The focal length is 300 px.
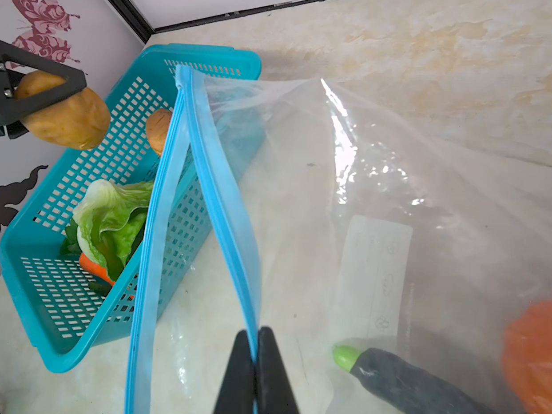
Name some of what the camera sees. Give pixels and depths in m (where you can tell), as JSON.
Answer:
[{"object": "zip-top bag", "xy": [440, 161]}, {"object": "tan potato", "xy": [71, 119], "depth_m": 0.264}, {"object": "light-blue zipper", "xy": [223, 216], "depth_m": 0.092}, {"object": "eggplant", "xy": [431, 392], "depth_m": 0.233}]

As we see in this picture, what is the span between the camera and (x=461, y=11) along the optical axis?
14.19 inches

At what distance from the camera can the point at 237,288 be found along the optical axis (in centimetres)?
8.7

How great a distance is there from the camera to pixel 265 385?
74 mm

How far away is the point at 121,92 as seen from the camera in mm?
431

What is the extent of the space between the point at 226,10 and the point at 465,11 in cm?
45.1

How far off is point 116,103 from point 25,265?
24.0 centimetres

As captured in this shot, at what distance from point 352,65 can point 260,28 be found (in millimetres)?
216

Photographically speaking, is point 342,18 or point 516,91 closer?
point 516,91

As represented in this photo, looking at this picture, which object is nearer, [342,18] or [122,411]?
[122,411]

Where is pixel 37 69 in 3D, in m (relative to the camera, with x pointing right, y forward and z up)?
(-0.214, 0.243, 0.116)

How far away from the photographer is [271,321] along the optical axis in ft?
0.999

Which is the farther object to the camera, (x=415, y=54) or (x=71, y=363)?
(x=415, y=54)

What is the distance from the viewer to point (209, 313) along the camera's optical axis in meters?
0.340

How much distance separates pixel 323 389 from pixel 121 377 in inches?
9.30

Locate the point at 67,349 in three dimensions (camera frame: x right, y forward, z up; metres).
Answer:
(-0.191, 0.273, -0.121)

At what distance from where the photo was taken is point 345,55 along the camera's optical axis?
1.334 feet

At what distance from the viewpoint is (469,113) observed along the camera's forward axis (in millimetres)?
310
